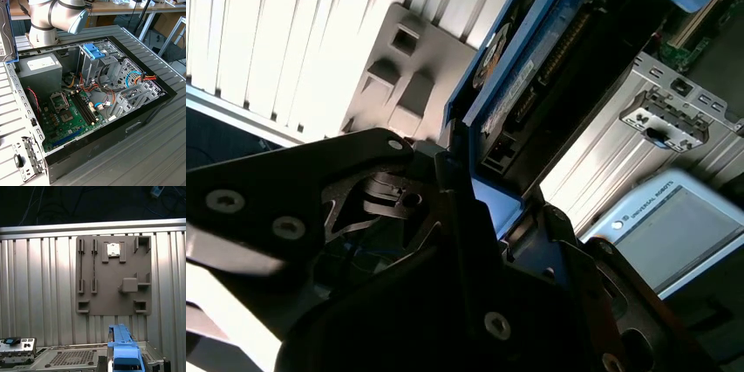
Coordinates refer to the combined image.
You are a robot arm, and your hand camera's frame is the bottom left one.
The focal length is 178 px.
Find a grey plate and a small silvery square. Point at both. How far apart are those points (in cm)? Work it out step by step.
Grey plate: at (114, 288), depth ≈ 48.5 cm
Small silvery square: at (114, 249), depth ≈ 47.6 cm
Gap in the image plane ≈ 10.5 cm
Depth gap = 48.5 - 47.6 = 0.9 cm
Straight-line distance = √(gap in the image plane² + depth gap²) = √(10.5² + 0.9²) = 10.5 cm
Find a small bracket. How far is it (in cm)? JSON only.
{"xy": [13, 346], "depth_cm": 36.0}
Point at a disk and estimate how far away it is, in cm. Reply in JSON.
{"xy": [124, 363], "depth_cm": 11.3}
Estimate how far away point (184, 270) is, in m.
0.49
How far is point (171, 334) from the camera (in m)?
0.49
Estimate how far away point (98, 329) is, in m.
0.49
